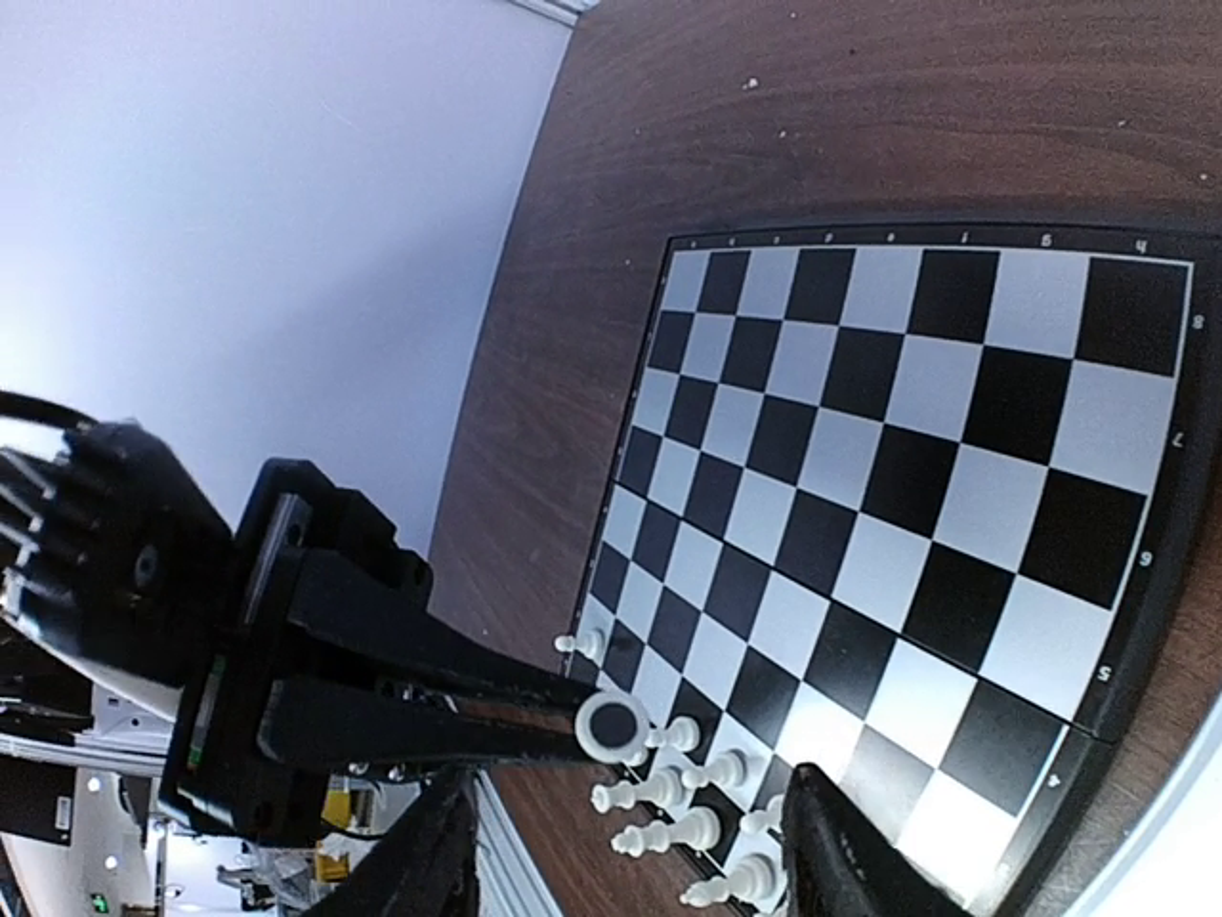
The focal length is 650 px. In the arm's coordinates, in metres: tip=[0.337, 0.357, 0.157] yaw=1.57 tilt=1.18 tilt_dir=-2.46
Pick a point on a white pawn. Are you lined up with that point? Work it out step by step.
White pawn: at (697, 830)
Where the gripper would land if lowered vertically: (995, 725)
Offset right in the picture ≈ -0.127 m
Offset up in the picture ≈ -0.039 m
Picture right, in the arm's axes = (cos(yaw), sin(yaw)) = (cos(1.57), sin(1.57)) = (0.001, 1.000)
Picture up, in the arm's axes = (-sin(yaw), cos(yaw)) = (-1.000, 0.001)
Move = offset right × picture right + offset up × picture up = -0.127 × (0.001, 1.000) + (-0.039) × (-1.000, 0.001) = (0.039, -0.127) m
Goal = tip + move = (0.337, 0.357) + (0.039, -0.127) = (0.376, 0.230) m
Length of the move = √(0.039² + (-0.127)²) = 0.133 m
Lined up (within 0.02 m)? 0.133 ≥ 0.02, so no
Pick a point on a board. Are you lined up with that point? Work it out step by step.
Board: at (913, 457)
Where the gripper would land if lowered vertically: (995, 725)
Offset right in the picture ≈ -0.015 m
Offset up in the picture ≈ 0.087 m
Picture right, in the arm's axes = (cos(yaw), sin(yaw)) = (cos(1.57), sin(1.57)) = (0.001, 1.000)
Picture up, in the arm's axes = (-sin(yaw), cos(yaw)) = (-1.000, 0.001)
Move = offset right × picture right + offset up × picture up = -0.015 × (0.001, 1.000) + 0.087 × (-1.000, 0.001) = (-0.087, -0.015) m
Goal = tip + move = (0.337, 0.357) + (-0.087, -0.015) = (0.250, 0.342) m
Length of the move = √((-0.087)² + (-0.015)²) = 0.088 m
Lined up (within 0.02 m)? 0.088 ≥ 0.02, so no
